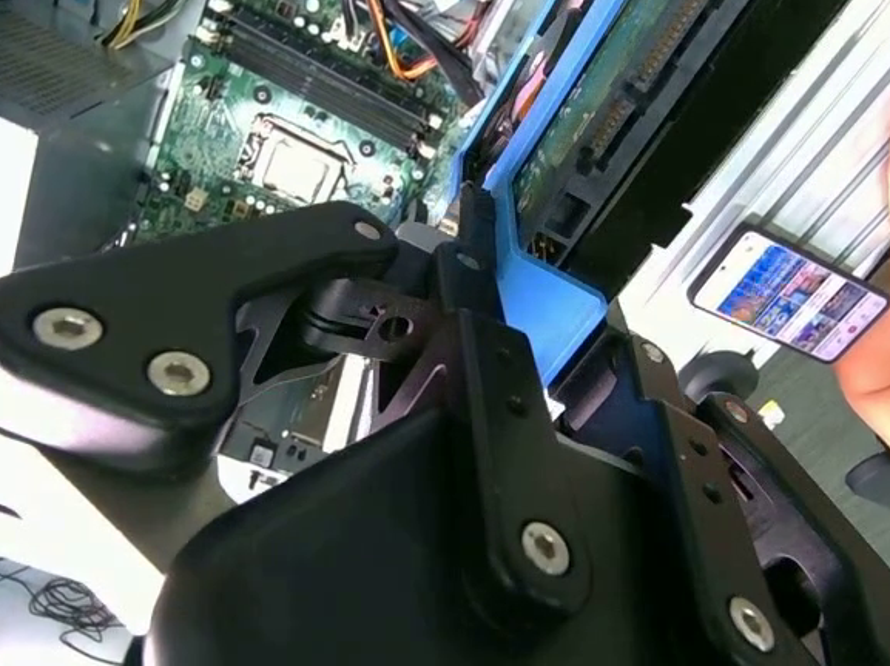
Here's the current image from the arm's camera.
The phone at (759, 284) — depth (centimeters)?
approximately 48.8cm
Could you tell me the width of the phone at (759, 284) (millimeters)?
approximately 78mm
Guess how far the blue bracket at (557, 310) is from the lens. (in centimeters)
approximately 12.9cm
